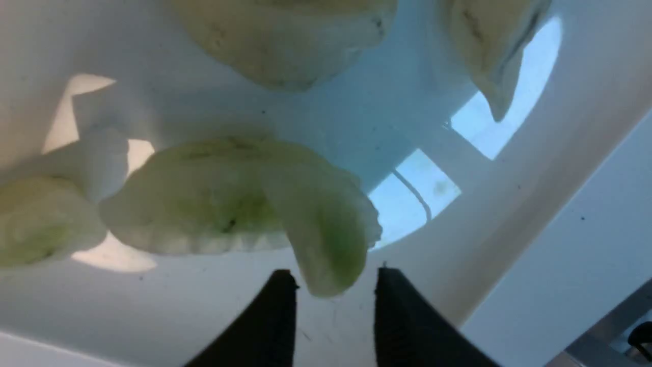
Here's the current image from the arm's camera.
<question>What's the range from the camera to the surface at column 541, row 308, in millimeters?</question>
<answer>approximately 205 millimetres</answer>
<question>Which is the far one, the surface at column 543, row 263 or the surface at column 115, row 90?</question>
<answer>the surface at column 543, row 263</answer>
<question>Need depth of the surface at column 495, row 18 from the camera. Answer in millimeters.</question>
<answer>approximately 120 millimetres</answer>
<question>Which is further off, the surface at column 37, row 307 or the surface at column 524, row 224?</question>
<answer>the surface at column 524, row 224</answer>
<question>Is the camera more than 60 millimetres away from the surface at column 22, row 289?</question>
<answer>yes</answer>
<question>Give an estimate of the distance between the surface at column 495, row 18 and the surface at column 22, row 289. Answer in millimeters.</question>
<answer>approximately 148 millimetres</answer>
